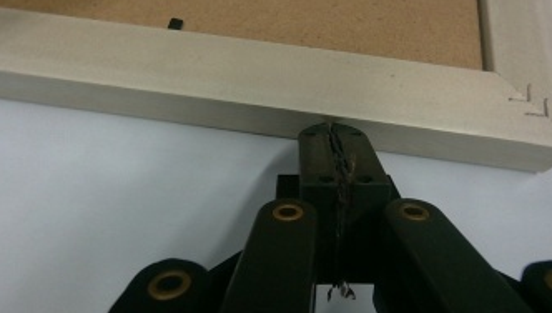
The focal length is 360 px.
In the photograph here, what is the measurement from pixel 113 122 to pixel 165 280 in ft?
0.369

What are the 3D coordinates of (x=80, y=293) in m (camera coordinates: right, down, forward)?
(-0.068, 0.048, 0.132)

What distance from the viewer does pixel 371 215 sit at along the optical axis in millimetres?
79

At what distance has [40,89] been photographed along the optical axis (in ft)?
0.486

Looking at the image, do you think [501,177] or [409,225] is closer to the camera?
[409,225]

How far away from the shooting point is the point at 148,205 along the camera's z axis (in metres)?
0.143

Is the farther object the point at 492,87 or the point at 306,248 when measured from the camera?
the point at 492,87

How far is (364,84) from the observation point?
12.7 cm

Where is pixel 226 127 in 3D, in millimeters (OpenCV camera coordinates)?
(-20, -12, 152)

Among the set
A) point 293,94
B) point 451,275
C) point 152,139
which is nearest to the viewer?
point 451,275

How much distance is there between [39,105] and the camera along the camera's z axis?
0.528 feet

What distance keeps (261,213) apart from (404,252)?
0.028m

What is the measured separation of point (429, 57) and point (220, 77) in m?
0.099

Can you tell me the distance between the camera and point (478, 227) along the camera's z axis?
136mm

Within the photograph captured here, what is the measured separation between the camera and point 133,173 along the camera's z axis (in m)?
0.148

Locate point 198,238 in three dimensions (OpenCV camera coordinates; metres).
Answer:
(-0.028, 0.031, 0.137)

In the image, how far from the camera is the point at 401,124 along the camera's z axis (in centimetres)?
11.6

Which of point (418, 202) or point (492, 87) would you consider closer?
point (418, 202)

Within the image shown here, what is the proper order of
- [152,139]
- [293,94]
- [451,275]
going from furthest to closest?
[152,139] > [293,94] > [451,275]

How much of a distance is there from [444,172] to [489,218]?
24 millimetres

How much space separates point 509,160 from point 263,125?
0.326 feet

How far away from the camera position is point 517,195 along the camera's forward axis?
0.461ft

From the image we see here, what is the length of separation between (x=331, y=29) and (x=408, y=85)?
6.2 centimetres
